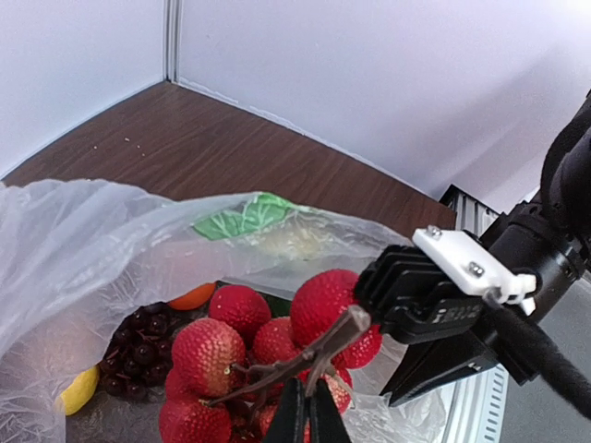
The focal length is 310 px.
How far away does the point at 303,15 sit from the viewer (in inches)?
18.62

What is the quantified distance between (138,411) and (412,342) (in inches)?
10.58

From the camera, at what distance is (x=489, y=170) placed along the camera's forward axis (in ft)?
1.678

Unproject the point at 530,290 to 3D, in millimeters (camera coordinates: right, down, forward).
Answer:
(106, 28, 116)

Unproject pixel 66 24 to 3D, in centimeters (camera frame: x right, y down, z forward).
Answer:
(-41.3, -35.9, 34.8)

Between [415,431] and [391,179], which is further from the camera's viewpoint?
[391,179]

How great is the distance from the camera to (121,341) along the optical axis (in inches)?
9.10

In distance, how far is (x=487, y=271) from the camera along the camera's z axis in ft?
0.337

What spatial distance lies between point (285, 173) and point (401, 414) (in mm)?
396

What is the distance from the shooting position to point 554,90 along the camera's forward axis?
361mm

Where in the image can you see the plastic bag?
(84, 231)

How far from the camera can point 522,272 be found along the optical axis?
132 mm

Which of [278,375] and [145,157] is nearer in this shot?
[278,375]

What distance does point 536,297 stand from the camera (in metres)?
0.133

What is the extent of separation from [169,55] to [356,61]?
17.84 inches

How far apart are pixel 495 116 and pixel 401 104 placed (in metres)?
0.173

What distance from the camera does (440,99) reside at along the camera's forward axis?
0.474 metres

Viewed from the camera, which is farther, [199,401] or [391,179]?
[391,179]
